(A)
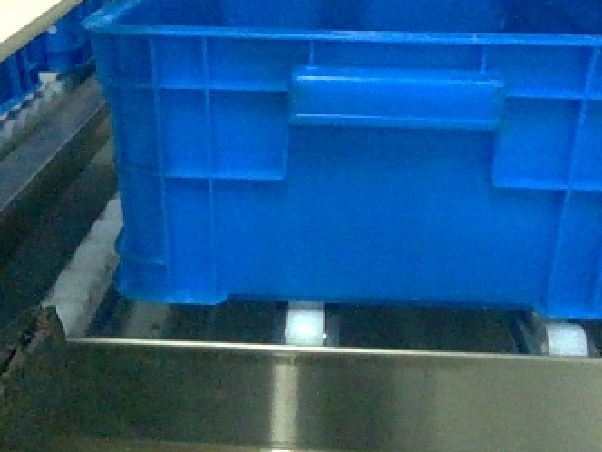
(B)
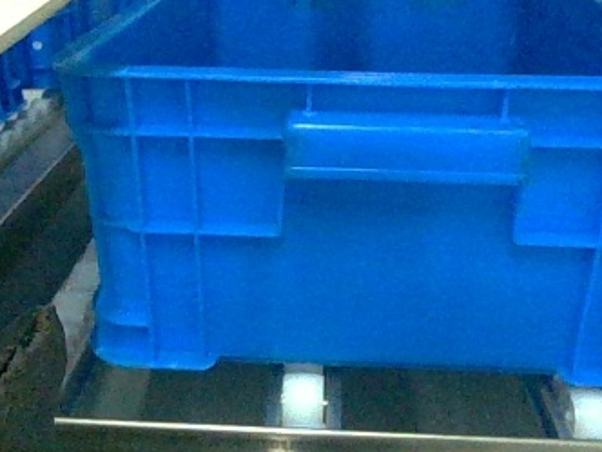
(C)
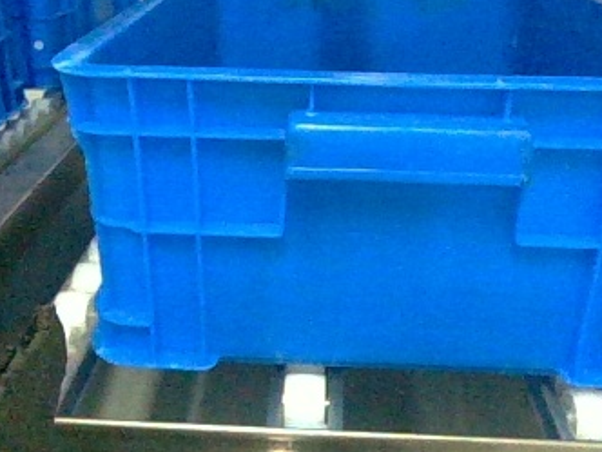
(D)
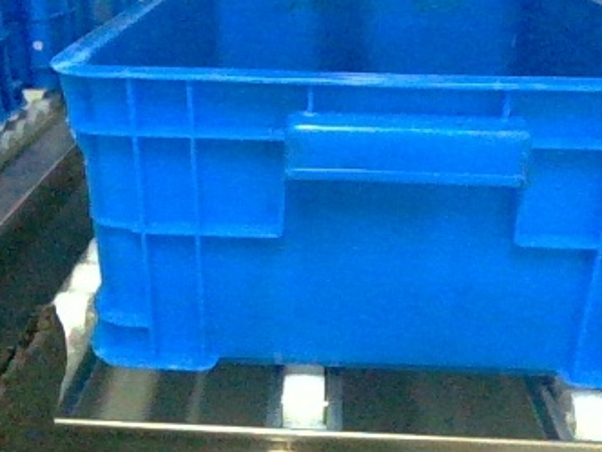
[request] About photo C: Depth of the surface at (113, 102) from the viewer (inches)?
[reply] The depth is 12.4 inches.
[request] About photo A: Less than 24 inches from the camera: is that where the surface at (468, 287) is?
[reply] Yes
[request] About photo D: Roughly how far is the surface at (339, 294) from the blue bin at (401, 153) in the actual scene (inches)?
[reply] Straight line: 3.4 inches.
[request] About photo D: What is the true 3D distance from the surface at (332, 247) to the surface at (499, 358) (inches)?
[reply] Roughly 4.1 inches.
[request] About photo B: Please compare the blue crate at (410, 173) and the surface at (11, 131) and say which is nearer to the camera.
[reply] Pretty sure it's the blue crate at (410, 173).
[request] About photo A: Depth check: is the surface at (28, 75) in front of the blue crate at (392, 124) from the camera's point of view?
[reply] No
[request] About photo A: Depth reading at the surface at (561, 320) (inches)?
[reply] Maybe 16.7 inches.
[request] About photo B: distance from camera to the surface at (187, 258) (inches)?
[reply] Maybe 13.9 inches.
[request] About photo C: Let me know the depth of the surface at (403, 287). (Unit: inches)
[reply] About 13.9 inches.
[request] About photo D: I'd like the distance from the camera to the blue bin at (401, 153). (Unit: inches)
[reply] About 11.9 inches from the camera.
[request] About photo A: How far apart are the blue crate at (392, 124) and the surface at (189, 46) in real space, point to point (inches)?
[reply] They're about 4.2 inches apart.
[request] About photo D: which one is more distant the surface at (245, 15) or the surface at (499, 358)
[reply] That's the surface at (245, 15).
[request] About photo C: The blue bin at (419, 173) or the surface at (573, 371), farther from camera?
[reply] The surface at (573, 371), it's more distant.
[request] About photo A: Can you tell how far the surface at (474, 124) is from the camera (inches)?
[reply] Depth: 13.8 inches.
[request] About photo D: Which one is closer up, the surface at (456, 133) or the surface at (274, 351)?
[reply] Should be the surface at (456, 133).
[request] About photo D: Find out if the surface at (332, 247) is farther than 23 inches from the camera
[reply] No
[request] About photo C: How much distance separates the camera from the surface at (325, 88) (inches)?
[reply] It's roughly 11.9 inches from the lens.
